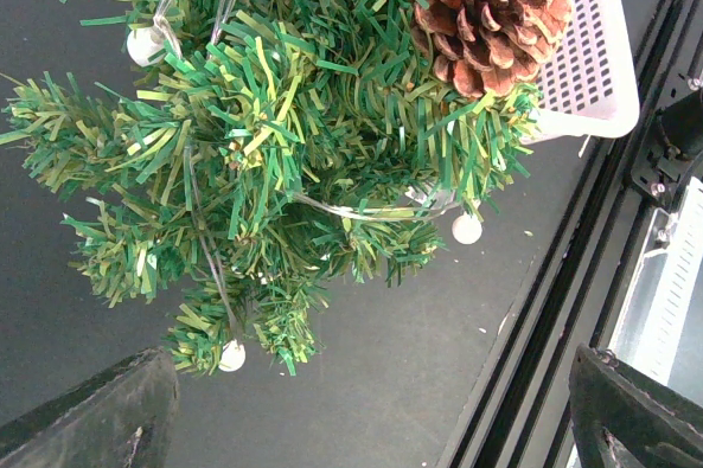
Current distance from fingertips to the pine cone @ (497, 15), in inches? Return JSON. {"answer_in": 3.5}
